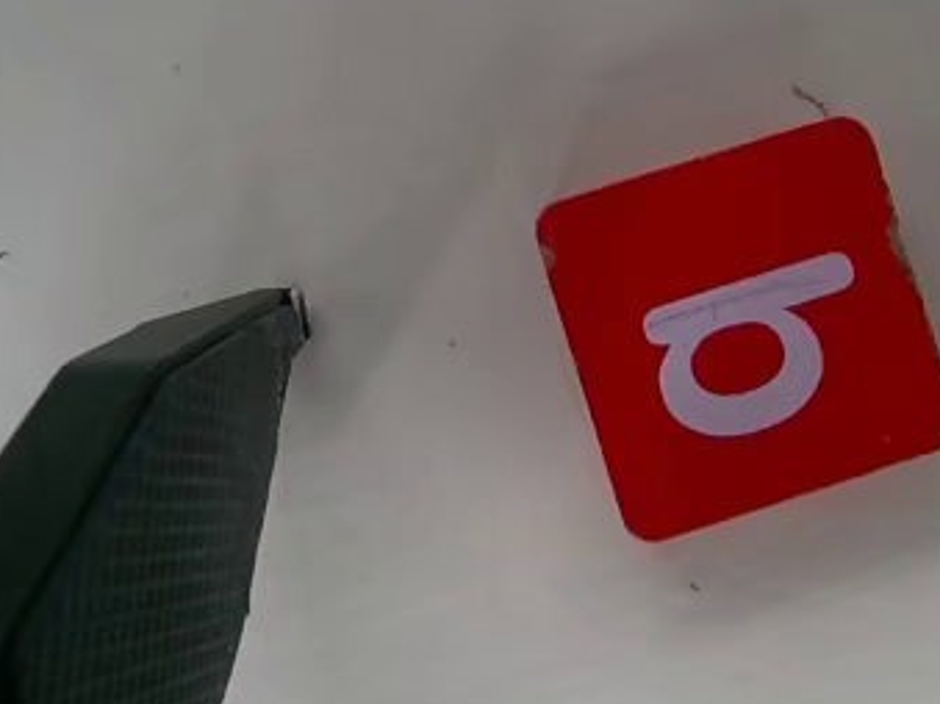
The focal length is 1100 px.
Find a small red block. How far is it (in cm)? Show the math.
Position in the image: (736, 289)
Edge pixels: (696, 161), (799, 492)
Apparent size = √((799 − 696)² + (492 − 161)²) = 347 px
True size ≈ 3.0 cm
Distance = focal length × true size ÷ apparent size = 1100 × 3.0 ÷ 347 = 9.5 cm
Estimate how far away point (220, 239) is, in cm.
10.7
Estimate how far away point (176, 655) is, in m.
0.074
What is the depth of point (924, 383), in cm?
9.6
